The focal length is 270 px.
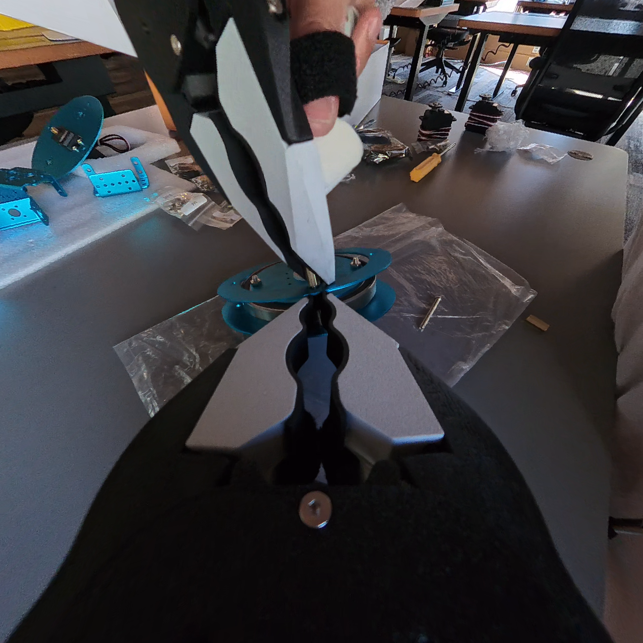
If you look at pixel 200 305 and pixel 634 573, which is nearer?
pixel 634 573

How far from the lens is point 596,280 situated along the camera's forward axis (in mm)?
254

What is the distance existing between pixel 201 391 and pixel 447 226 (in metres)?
0.308

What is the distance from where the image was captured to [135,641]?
0.120 ft

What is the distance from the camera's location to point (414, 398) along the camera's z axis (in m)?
0.076

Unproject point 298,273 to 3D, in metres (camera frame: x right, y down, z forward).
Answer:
(-0.012, -0.026, 0.147)

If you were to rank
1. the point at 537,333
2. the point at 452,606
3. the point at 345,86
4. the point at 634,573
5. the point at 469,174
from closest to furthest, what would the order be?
1. the point at 452,606
2. the point at 345,86
3. the point at 634,573
4. the point at 537,333
5. the point at 469,174

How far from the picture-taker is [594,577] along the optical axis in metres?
0.129

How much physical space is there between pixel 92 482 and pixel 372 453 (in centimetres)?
16.8

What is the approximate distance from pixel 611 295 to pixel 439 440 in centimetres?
29.7

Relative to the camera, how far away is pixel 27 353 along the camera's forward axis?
0.630 ft

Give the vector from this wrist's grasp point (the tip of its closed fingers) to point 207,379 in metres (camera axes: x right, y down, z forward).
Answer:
(-0.035, 0.032, -0.070)

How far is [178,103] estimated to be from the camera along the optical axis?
0.132 meters

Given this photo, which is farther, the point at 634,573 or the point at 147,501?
the point at 634,573

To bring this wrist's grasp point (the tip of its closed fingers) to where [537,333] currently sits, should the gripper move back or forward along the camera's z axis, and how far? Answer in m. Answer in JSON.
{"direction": "forward", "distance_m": 0.063}

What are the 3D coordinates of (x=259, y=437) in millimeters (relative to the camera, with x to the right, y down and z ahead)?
(-15, 28, 66)

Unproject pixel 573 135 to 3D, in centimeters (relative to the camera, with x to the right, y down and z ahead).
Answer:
(150.5, -111.1, 160.9)

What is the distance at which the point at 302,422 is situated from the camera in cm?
16.8

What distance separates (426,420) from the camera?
0.070m

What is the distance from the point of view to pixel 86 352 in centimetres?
19.3

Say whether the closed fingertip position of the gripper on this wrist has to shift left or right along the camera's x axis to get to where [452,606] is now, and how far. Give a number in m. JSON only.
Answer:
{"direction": "right", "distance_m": 0.019}

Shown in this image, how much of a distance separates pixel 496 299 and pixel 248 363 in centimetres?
23.3

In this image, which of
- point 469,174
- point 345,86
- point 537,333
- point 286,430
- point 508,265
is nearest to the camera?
point 286,430

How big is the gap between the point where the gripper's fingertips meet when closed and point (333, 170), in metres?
0.063

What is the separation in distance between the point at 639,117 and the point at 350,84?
493.7cm

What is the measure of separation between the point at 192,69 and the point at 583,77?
2.313 meters

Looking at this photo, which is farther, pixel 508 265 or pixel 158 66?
pixel 508 265
